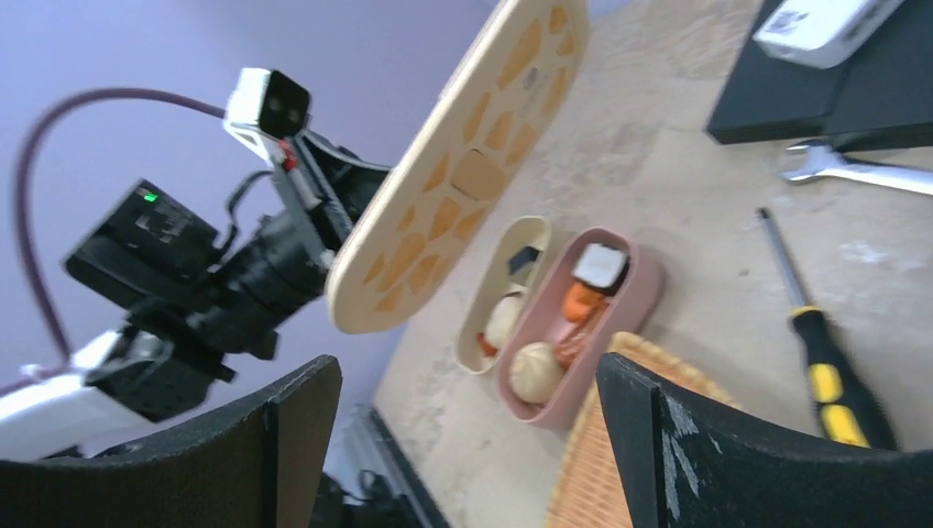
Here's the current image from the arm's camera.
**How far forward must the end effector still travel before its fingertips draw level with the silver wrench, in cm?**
19.6 cm or so.

